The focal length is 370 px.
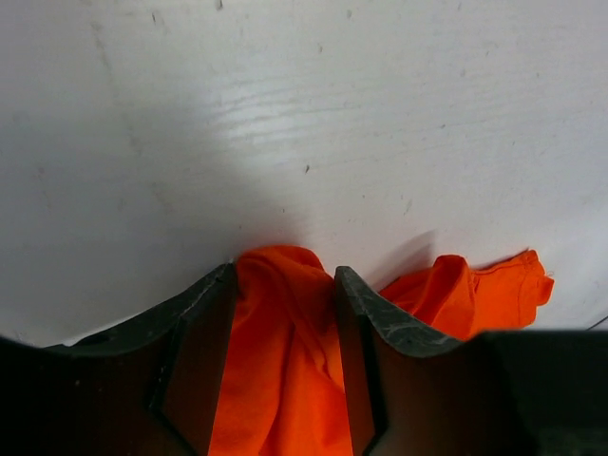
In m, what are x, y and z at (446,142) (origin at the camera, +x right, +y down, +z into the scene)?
(0.071, -0.043, 0.176)

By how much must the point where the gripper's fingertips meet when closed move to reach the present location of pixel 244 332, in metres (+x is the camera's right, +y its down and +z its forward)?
(-0.016, 0.024, 0.001)

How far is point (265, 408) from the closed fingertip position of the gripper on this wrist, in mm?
61

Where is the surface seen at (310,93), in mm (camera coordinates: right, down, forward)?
(5, -47, 127)

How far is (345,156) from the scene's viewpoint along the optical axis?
0.491 feet

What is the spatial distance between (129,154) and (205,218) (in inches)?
1.34

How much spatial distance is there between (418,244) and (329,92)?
0.373 feet

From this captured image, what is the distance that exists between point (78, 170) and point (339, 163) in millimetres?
92

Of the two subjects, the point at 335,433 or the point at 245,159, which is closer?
the point at 245,159

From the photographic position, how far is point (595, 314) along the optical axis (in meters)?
0.564

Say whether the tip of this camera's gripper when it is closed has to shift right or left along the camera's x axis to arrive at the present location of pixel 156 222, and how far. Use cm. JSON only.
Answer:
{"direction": "left", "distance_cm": 4.1}

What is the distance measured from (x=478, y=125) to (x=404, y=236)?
6.5cm

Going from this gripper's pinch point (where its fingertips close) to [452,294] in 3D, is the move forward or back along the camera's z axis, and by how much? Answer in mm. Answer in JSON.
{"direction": "forward", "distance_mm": 47}

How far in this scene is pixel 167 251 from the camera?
0.431 ft

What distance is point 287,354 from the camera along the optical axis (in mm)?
161

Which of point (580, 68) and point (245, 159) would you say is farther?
point (580, 68)

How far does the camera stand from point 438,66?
14.9 centimetres

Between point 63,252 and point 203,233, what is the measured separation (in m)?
0.044

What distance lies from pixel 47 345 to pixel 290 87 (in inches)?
4.74

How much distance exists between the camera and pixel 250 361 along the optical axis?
15.3cm

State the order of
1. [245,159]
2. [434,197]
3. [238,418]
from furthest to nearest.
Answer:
[434,197] → [238,418] → [245,159]

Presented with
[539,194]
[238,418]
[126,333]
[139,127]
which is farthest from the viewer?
[539,194]

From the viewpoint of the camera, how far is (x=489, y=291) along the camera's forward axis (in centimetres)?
27.9

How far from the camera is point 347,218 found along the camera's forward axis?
16.9cm

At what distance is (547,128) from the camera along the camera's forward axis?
0.216 metres

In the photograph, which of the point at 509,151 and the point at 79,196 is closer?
the point at 79,196

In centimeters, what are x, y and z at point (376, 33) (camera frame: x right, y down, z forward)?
(2.8, -6.8, 12.8)
